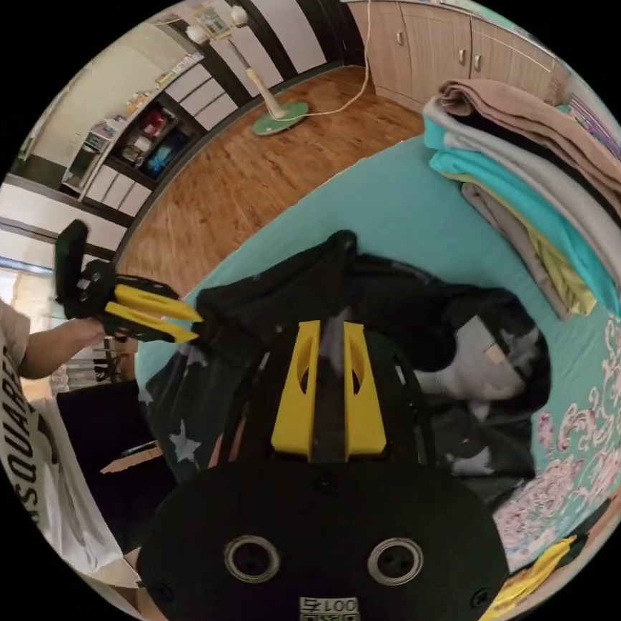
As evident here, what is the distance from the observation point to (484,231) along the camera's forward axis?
0.690 feet

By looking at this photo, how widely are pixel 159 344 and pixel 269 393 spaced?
1.385 feet

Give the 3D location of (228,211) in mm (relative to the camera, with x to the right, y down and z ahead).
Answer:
(-556, -668, 1216)

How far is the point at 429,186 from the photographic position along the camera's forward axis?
0.803 ft

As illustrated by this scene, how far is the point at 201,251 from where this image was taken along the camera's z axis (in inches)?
49.41

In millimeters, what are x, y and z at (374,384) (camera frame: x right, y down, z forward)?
(26, 30, 75)

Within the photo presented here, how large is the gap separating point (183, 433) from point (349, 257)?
0.43 metres

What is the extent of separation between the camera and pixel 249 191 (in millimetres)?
1175

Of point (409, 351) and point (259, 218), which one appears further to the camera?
point (259, 218)

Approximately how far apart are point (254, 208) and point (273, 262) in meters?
1.03

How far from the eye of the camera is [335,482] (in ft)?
0.13

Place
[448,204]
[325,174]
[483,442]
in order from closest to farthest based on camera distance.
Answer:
[483,442], [448,204], [325,174]

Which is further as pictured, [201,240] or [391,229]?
[201,240]

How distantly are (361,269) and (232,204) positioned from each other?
130.9 cm

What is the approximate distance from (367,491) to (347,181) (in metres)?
0.37

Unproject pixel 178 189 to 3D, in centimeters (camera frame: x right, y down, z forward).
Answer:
(-135.0, -125.4, 160.0)

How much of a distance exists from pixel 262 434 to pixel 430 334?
0.23 meters

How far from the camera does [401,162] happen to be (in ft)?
0.87

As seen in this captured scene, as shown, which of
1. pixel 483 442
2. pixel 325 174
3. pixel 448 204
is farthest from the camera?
pixel 325 174

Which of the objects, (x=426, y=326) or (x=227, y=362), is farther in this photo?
(x=227, y=362)

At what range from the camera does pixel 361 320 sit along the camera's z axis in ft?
0.82

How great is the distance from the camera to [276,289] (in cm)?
28.9

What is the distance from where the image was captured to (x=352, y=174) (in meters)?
0.29
